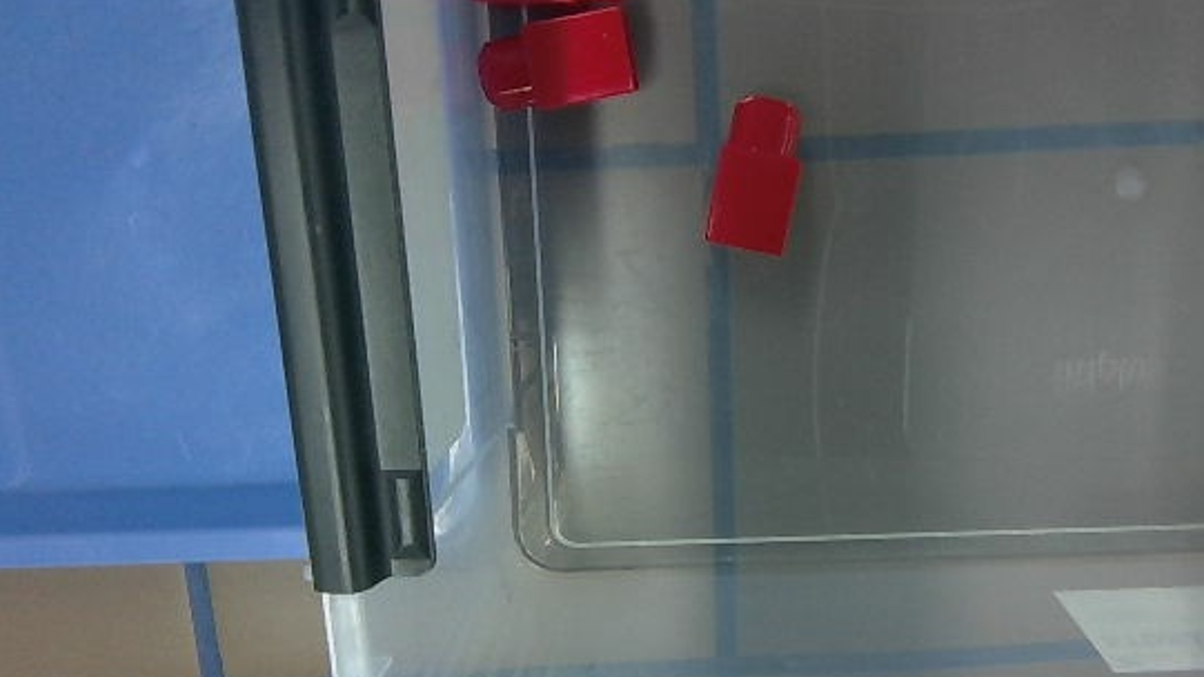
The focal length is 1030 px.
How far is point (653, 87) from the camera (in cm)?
41.4
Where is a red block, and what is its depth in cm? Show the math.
Location: (755, 183)
Edges: (743, 248), (773, 98)
Size in pixels = √((773 - 743)² + (248 - 98)²) = 153 px
Real size ≈ 5.8 cm
Distance = focal length · real size / size in pixels = 1030 · 5.8 / 153 = 39.0 cm
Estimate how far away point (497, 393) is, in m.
0.434
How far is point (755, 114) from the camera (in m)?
0.391
